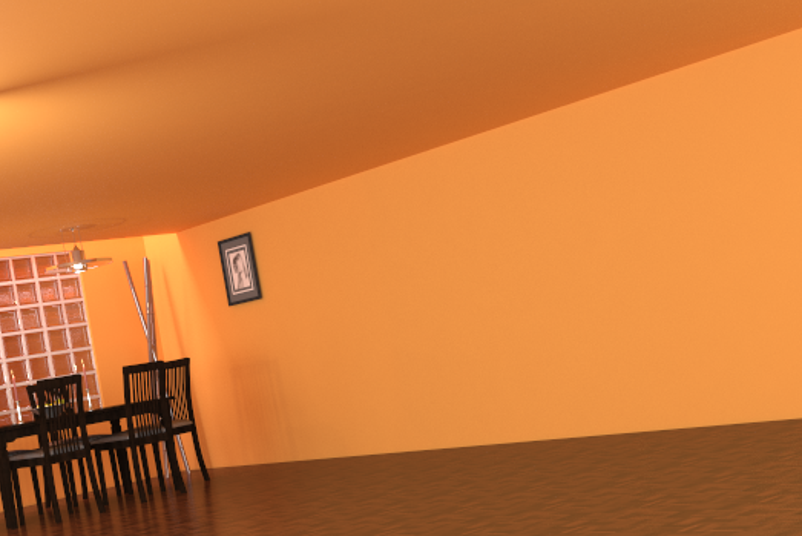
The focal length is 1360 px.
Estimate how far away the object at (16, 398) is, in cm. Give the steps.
Edges: (15, 371), (22, 422)
Actual span ~ 30.2 cm
Span in pixels = sqrt((22 - 15)**2 + (422 - 371)**2) = 51 px
Depth = focal length * actual span / span in pixels = 1360 * 30.2 / 51 = 805.3 cm
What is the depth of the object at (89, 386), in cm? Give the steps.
Edges: (85, 355), (95, 408)
Actual span ~ 34.0 cm
Span in pixels = sqrt((95 - 85)**2 + (408 - 355)**2) = 54 px
Depth = focal length * actual span / span in pixels = 1360 * 34.0 / 54 = 856.3 cm
